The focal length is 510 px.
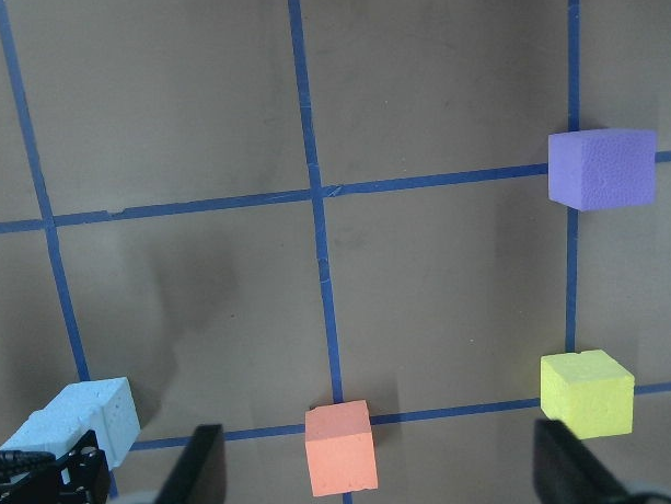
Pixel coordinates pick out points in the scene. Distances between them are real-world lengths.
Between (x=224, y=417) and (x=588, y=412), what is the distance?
34.7cm

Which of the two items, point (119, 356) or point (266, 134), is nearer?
point (266, 134)

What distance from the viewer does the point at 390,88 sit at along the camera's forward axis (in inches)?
17.52

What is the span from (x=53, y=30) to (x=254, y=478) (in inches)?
18.28

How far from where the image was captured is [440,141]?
0.458m

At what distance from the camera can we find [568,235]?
0.483 meters

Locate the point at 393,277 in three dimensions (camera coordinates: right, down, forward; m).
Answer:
(0.056, 0.025, 0.488)

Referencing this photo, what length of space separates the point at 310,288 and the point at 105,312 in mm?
197

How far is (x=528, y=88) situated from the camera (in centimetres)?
44.8

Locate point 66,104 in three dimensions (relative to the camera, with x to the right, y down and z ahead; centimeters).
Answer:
(-23.3, -12.8, 44.1)

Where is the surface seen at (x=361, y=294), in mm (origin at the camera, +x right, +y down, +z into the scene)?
(25, 41, 491)

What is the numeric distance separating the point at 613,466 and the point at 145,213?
1.805 ft

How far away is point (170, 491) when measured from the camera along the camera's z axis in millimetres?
112

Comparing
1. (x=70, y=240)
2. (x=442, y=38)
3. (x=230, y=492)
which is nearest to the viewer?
(x=442, y=38)

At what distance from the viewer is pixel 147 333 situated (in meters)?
0.495

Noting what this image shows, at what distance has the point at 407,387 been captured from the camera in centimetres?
51.7

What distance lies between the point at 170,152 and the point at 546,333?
1.310ft

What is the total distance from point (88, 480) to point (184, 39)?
1.143 feet

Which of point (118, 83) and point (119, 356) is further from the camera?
point (119, 356)

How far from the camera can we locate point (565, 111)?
0.454 meters

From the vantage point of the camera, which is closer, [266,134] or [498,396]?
[266,134]

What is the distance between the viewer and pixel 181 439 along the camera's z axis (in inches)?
20.63

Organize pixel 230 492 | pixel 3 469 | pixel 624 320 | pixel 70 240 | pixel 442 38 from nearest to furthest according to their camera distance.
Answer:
pixel 3 469 < pixel 442 38 < pixel 70 240 < pixel 624 320 < pixel 230 492
